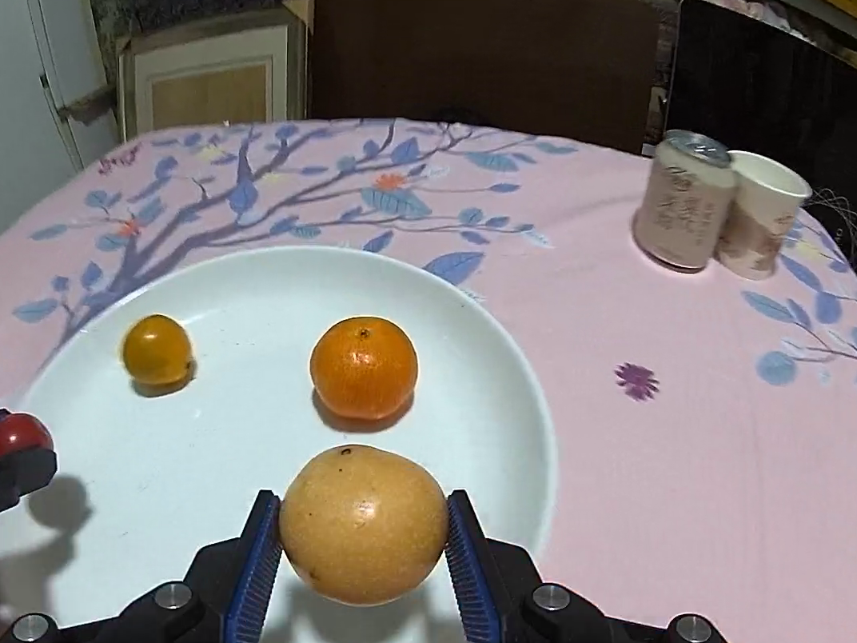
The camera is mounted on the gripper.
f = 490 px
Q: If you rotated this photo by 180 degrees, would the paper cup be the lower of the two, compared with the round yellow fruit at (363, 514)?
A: yes
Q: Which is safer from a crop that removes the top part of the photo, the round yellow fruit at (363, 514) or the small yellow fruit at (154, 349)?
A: the round yellow fruit
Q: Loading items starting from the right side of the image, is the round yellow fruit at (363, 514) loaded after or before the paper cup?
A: after
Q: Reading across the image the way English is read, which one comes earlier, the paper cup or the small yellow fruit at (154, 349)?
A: the small yellow fruit
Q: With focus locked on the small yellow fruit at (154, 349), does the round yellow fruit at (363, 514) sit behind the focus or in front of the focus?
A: in front of the focus
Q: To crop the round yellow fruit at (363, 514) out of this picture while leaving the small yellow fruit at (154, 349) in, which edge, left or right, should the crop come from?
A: right
